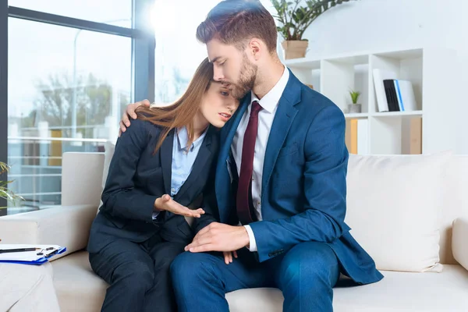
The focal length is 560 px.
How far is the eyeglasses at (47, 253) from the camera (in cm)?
149.8
